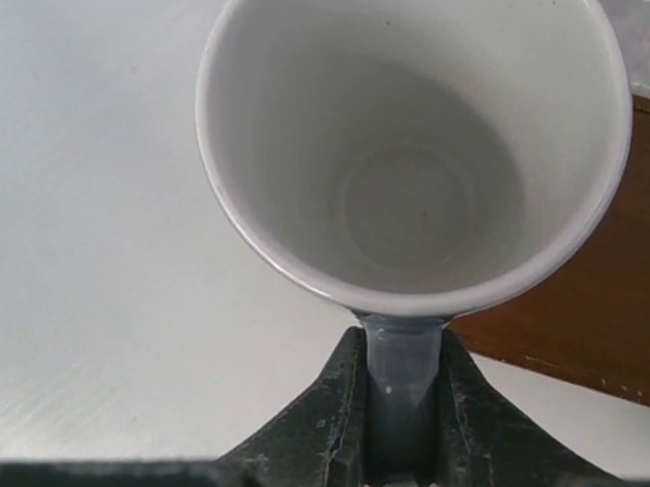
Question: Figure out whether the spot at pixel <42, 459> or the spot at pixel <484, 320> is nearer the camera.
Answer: spot at pixel <484, 320>

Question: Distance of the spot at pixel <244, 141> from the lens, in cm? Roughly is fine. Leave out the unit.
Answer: 11

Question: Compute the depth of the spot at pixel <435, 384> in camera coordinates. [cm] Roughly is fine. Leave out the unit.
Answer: 11

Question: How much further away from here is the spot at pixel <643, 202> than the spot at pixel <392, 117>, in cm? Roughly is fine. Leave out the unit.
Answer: 6

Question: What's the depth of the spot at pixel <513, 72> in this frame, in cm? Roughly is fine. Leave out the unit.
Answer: 12

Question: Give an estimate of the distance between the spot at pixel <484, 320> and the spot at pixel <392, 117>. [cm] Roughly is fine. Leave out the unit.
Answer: 9

